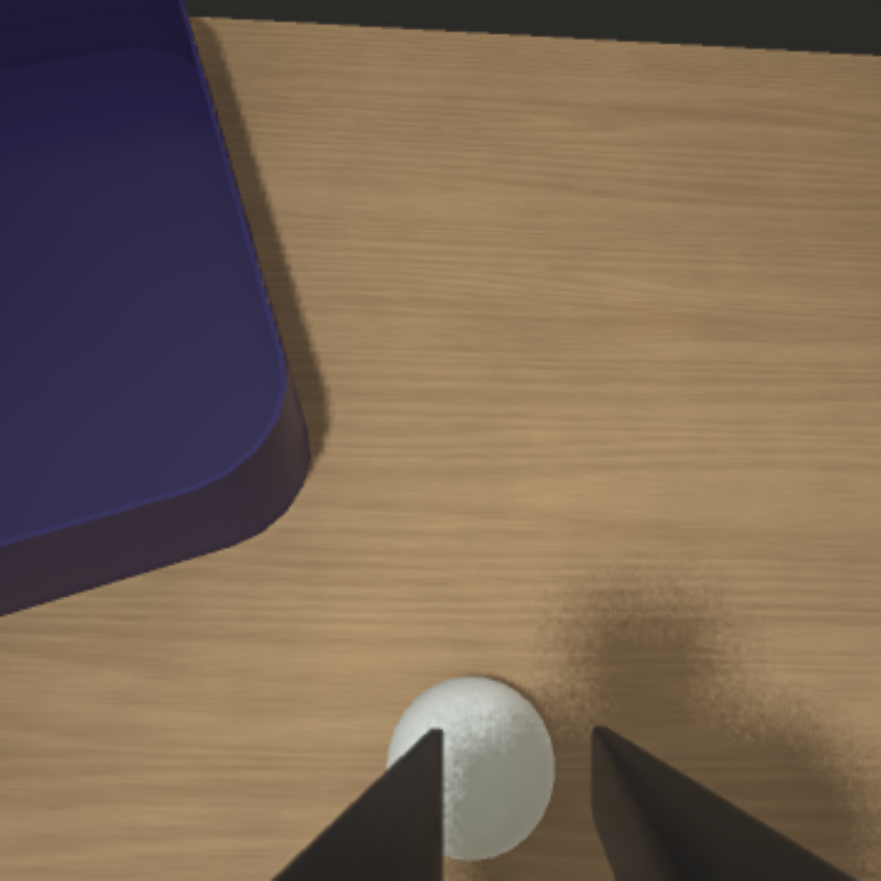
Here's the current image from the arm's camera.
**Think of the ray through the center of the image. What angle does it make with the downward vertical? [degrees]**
25

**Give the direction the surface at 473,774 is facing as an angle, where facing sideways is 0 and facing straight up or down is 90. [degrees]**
83

